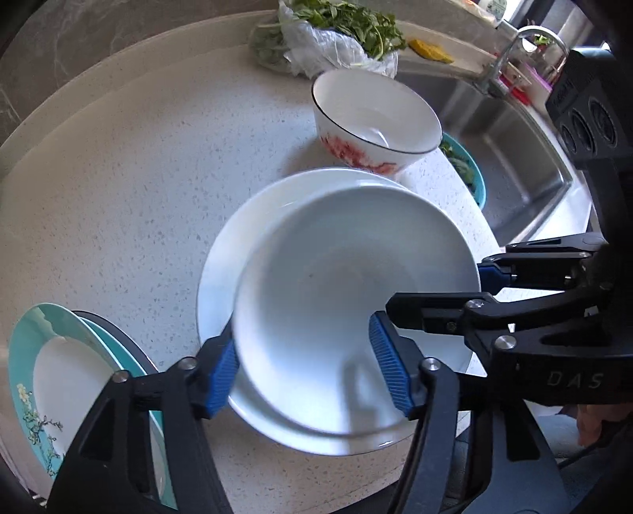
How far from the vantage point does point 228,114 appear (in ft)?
0.845

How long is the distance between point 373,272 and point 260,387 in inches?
3.41

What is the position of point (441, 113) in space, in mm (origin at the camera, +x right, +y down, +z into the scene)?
(467, -502, 669)

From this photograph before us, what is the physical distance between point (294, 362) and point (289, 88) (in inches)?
13.45

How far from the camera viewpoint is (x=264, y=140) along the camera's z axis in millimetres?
248

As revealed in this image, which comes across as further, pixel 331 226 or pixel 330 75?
pixel 330 75

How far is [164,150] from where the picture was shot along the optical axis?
23.0 cm

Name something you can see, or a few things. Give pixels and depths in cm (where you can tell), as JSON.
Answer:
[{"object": "white plate", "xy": [221, 269]}, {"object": "steel sink", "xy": [510, 158], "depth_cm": 70.2}, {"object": "white bowl", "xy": [336, 300], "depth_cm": 12.9}]

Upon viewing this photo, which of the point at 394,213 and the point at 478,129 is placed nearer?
the point at 394,213

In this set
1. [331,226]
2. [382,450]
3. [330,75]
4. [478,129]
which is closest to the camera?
[331,226]

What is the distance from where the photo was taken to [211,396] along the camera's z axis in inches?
2.55

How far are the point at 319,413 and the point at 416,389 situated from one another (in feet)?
0.168

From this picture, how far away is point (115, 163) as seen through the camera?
217 millimetres

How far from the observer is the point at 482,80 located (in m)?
0.497

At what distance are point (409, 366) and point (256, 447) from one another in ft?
0.527

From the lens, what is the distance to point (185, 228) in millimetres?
204

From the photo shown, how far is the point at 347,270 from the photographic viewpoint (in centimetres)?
13.2

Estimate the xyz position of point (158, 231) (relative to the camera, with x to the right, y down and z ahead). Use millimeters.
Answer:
(-145, -21, 199)
